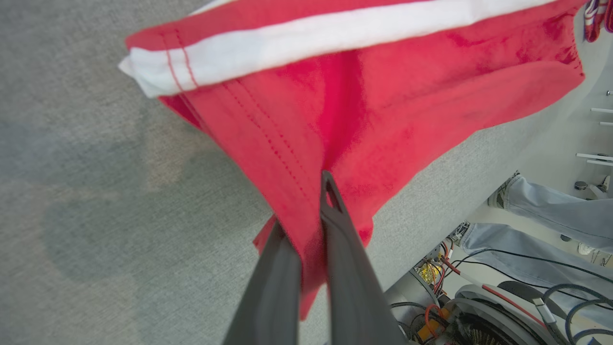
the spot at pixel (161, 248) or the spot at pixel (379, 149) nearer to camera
spot at pixel (161, 248)
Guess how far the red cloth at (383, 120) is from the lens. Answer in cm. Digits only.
14.6
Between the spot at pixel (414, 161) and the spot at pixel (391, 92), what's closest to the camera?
spot at pixel (391, 92)
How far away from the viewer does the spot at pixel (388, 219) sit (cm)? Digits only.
21.1
